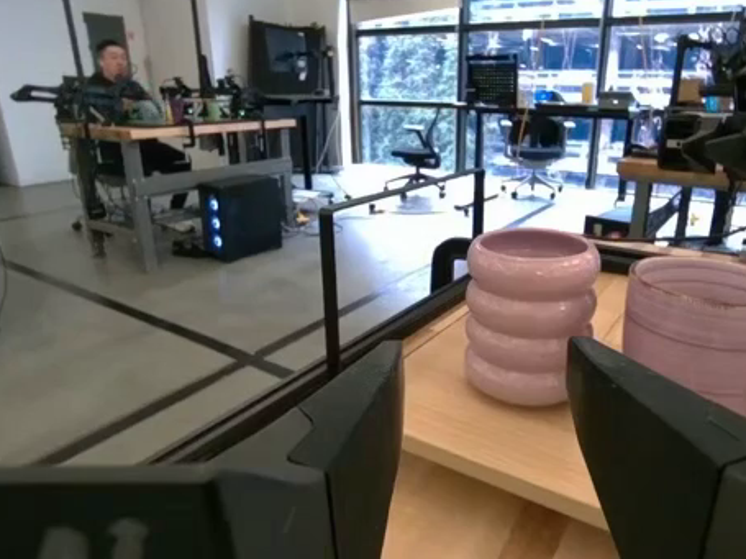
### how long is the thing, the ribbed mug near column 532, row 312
Around 12.2 centimeters long.

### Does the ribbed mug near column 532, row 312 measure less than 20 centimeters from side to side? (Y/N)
Y

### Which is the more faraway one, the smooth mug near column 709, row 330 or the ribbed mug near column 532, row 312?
It's the ribbed mug.

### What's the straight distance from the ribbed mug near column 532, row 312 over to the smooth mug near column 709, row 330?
Close to 9.9 centimeters.

